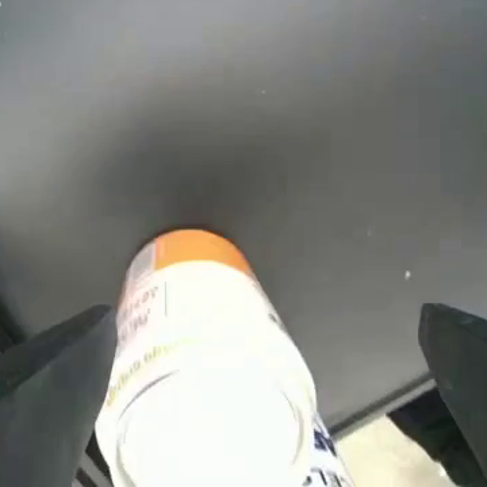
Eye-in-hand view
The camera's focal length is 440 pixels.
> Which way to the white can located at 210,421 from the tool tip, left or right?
Left.
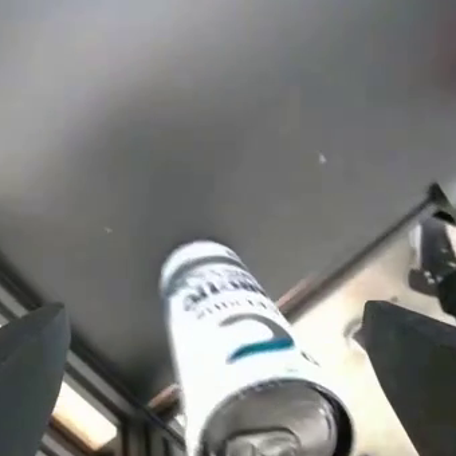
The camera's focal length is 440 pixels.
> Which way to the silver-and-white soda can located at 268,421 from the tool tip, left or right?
Right.
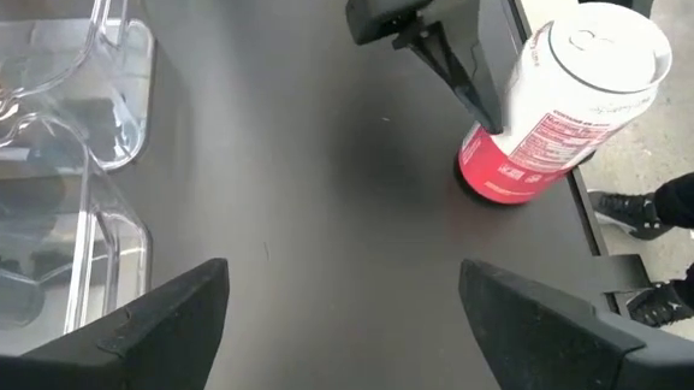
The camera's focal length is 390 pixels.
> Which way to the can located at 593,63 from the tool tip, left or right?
Right.
